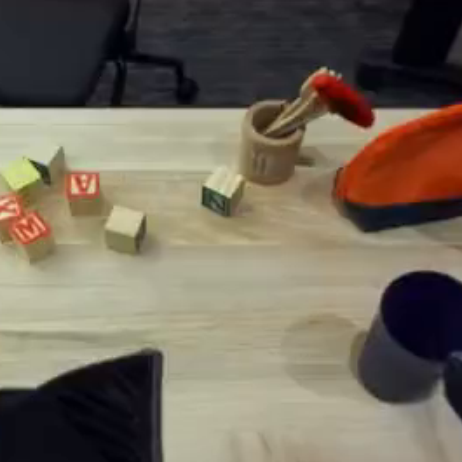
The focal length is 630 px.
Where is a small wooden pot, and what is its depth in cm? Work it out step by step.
Position in the image: (267, 156)
Edge pixels: (243, 139), (300, 145)
Size in pixels = √((300 − 243)² + (145 − 139)²) = 57 px
Actual size ≈ 5.4 cm
Distance = focal length × actual size / size in pixels = 630 × 5.4 / 57 = 59.7 cm
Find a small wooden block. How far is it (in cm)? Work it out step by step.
Position in the image: (222, 192)
Edge pixels: (214, 209), (233, 171)
Size in pixels = √((233 − 214)² + (209 − 171)²) = 42 px
Actual size ≈ 3.9 cm
Distance = focal length × actual size / size in pixels = 630 × 3.9 / 42 = 58.5 cm
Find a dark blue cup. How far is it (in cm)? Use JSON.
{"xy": [431, 325], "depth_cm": 49.8}
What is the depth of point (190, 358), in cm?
54.7
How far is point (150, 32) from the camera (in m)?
2.040
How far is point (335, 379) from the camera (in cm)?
53.8
